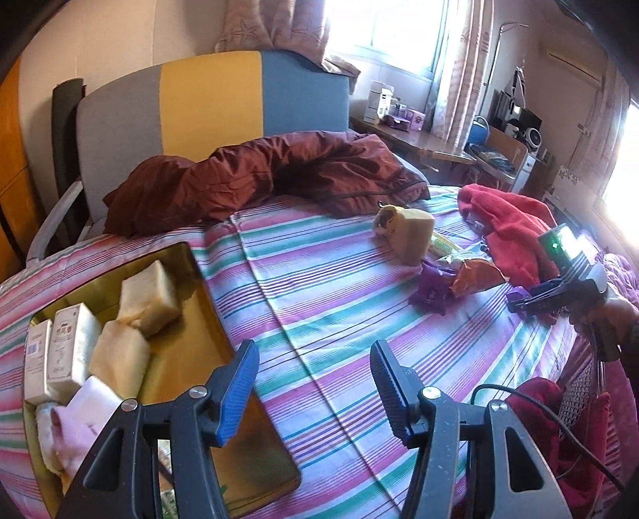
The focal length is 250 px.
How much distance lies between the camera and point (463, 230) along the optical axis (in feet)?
1.552

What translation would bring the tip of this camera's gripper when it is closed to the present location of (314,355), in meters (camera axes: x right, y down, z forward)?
(0.000, 0.043, 0.111)

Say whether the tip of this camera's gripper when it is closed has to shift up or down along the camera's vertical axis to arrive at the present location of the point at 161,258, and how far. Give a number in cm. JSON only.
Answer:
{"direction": "up", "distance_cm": 5.9}

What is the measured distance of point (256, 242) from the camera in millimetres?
352

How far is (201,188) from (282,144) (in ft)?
0.543

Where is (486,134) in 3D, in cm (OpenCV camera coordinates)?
(143.6, -120.9, 141.8)

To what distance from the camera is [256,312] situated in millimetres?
268

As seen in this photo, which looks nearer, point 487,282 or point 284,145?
point 487,282

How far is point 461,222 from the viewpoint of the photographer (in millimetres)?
496

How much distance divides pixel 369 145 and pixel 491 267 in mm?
337

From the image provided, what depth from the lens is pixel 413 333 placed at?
0.276 metres

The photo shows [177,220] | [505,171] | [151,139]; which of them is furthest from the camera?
[505,171]

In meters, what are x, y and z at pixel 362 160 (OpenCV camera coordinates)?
(0.092, -0.231, 0.435)

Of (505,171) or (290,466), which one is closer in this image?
(290,466)

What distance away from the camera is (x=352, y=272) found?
0.336 metres

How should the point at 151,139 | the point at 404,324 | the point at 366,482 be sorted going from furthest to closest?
the point at 151,139
the point at 404,324
the point at 366,482

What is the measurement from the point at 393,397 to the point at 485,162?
1889mm

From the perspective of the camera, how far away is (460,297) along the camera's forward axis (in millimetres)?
328

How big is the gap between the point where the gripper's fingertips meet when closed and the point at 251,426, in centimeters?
12.4

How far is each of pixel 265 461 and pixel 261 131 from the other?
952 millimetres

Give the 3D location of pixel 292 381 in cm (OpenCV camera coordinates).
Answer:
(-2.1, 9.7, 21.8)

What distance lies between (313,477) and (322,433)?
0.043 meters

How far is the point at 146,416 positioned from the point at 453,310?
0.355 metres

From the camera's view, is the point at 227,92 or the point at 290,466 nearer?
the point at 290,466

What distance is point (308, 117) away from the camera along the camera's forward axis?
2.697ft

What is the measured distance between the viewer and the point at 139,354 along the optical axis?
0.608 feet

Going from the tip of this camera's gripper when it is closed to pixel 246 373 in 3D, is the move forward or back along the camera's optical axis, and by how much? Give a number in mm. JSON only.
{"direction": "back", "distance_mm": 32}
